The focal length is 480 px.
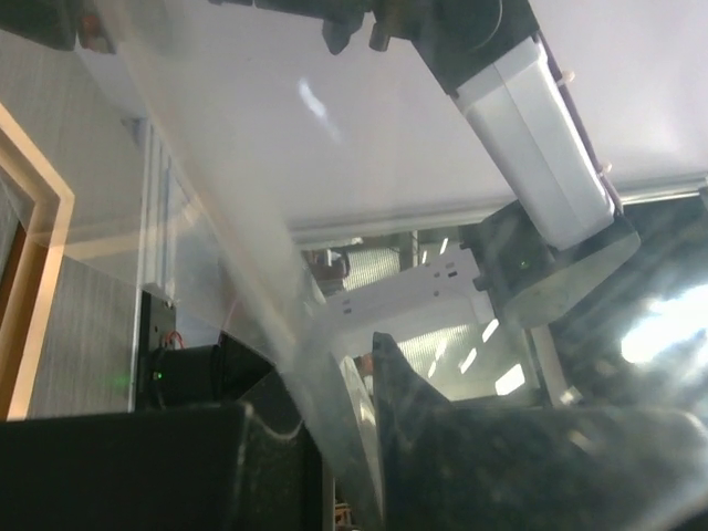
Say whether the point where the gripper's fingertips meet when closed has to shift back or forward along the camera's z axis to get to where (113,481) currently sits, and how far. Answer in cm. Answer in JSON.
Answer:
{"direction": "back", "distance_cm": 11.8}

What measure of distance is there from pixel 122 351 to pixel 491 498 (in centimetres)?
46.7

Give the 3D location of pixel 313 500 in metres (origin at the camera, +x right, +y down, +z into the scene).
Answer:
(-0.005, 0.029, 0.059)

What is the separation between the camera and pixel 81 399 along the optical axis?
0.360 metres

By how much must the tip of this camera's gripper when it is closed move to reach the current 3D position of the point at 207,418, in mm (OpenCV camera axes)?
(-12, -8, -116)

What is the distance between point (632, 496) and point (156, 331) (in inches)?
20.40

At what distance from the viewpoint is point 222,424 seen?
3.3 cm

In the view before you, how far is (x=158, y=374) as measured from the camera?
0.478 metres

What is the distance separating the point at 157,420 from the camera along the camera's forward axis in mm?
34

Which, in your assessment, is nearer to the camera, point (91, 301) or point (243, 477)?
point (243, 477)

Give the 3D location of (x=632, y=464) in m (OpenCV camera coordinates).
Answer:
(0.019, 0.013, 0.031)

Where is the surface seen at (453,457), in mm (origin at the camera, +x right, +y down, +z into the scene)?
(7, 13, 32)

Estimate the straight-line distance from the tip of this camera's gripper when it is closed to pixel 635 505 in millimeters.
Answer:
121

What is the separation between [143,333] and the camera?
479mm

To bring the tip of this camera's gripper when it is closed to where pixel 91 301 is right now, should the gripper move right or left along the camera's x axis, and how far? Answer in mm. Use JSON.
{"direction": "left", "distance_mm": 216}

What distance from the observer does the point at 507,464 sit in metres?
0.031

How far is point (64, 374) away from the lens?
34.4 cm

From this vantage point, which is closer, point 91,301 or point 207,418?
point 207,418

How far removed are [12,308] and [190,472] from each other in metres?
0.321

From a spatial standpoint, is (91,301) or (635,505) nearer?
(635,505)

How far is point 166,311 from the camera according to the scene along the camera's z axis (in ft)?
1.732

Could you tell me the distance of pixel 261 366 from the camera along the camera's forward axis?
0.464m
